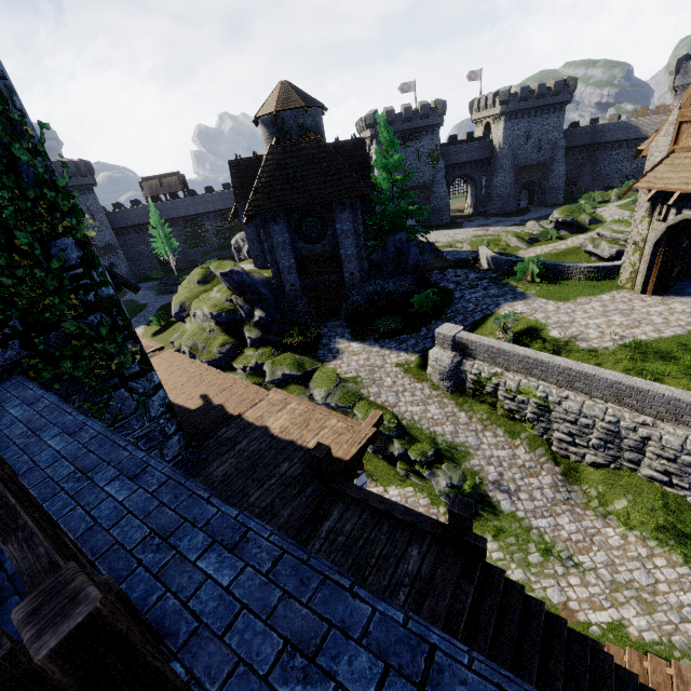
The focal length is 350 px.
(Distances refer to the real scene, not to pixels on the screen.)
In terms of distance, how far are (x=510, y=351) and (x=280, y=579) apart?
46.2 feet

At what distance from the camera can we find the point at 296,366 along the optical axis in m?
18.9

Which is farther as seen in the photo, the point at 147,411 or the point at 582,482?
the point at 582,482

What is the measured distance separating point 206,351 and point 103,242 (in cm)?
4014

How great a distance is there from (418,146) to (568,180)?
28.1 m

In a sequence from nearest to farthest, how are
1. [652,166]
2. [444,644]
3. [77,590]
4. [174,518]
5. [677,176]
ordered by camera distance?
[77,590]
[444,644]
[174,518]
[677,176]
[652,166]

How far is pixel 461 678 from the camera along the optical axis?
1784 mm

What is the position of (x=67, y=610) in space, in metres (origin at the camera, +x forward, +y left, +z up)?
(0.70, 0.56, -0.54)

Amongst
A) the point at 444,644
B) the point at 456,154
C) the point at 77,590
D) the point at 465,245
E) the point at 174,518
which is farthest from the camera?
the point at 456,154

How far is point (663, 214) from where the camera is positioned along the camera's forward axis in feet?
48.6

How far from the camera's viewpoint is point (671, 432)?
1099 centimetres

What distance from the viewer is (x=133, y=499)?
3.17m

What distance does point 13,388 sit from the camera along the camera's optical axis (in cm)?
557

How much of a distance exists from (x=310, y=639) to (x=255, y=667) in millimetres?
327

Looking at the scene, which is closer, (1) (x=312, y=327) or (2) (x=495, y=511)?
(2) (x=495, y=511)

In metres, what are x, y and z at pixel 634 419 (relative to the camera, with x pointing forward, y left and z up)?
(11.66, -9.75, -2.50)

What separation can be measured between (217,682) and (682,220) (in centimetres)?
2018

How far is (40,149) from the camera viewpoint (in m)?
5.85

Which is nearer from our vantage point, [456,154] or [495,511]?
[495,511]

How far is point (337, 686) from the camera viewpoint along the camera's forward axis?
1.83 m

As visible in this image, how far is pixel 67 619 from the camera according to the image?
687mm

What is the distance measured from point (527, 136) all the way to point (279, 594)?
223 ft

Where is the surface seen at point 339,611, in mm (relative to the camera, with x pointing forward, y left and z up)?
(2131, 37, -1641)
